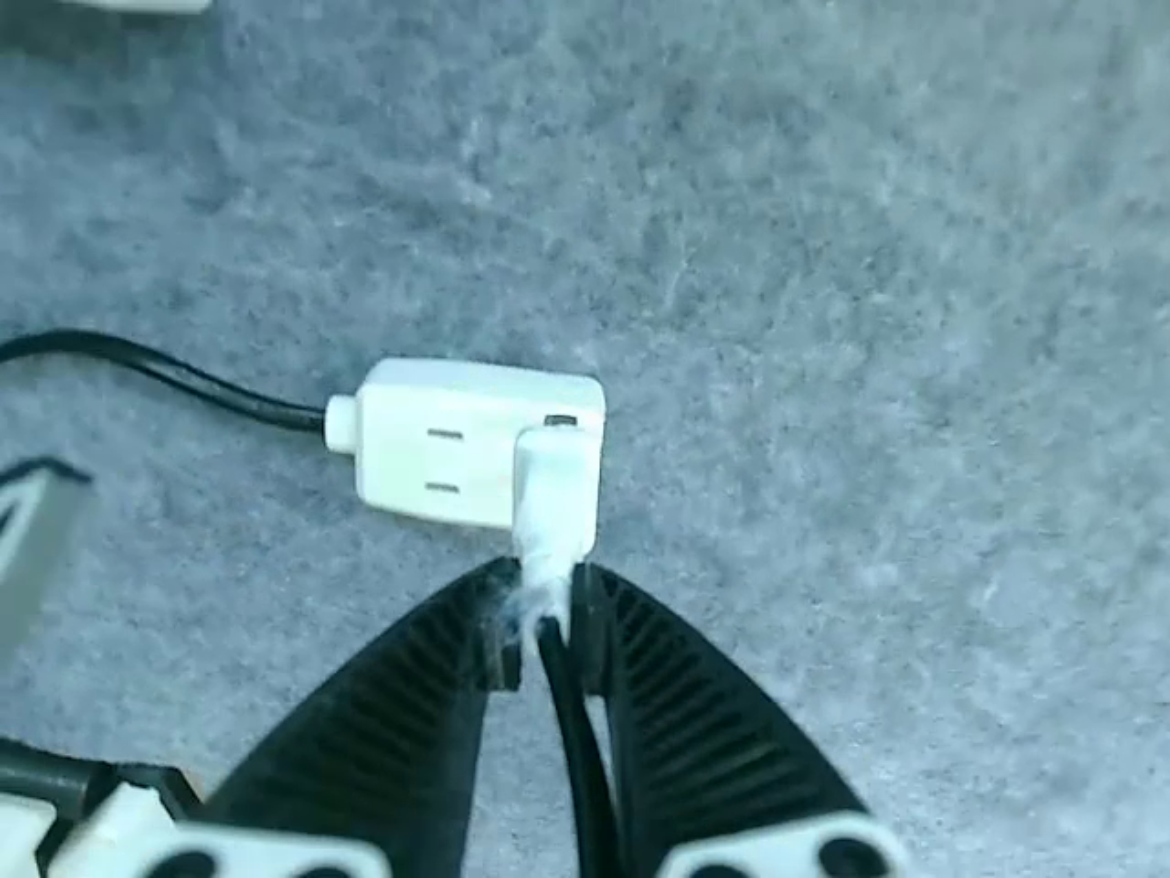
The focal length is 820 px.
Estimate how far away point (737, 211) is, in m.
0.160
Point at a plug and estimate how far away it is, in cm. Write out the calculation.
Position in the image: (428, 428)
Edge pixels: (452, 521), (471, 363)
Size in pixels = √((471 - 452)² + (521 - 363)²) = 159 px
Actual size ≈ 3.3 cm
Distance = focal length × actual size / size in pixels = 820 × 3.3 / 159 = 17.0 cm
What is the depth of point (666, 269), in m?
0.165
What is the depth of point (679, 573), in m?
0.198
